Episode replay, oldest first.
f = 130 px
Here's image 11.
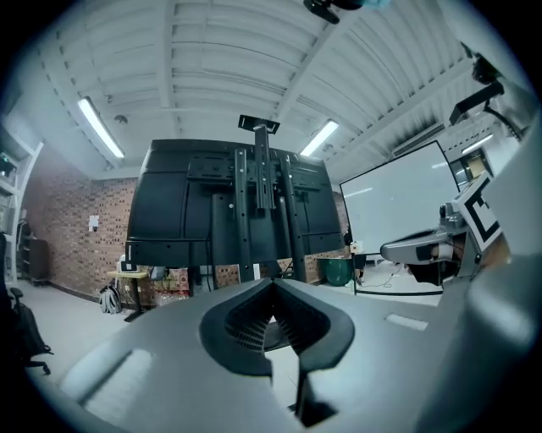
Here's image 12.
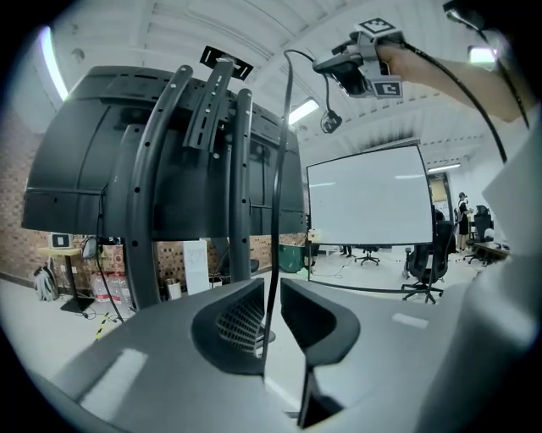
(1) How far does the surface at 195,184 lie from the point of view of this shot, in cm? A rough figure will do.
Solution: Approximately 31 centimetres.
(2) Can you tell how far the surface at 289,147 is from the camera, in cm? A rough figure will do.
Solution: Approximately 63 centimetres.
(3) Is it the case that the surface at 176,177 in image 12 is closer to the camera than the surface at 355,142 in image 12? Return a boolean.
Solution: True
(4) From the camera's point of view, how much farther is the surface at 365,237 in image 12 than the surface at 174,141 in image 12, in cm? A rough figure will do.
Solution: Approximately 73 centimetres.
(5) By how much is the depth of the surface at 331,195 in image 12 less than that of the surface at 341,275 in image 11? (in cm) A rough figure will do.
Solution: 110 centimetres.
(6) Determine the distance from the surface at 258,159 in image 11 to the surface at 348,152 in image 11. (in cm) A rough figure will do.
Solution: Approximately 261 centimetres.
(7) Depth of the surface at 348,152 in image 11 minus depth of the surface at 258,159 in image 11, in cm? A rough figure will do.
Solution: Approximately 168 centimetres.
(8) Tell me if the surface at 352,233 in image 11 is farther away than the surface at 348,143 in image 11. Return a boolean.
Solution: False
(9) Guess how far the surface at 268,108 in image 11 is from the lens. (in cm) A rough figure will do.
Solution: Approximately 151 centimetres.
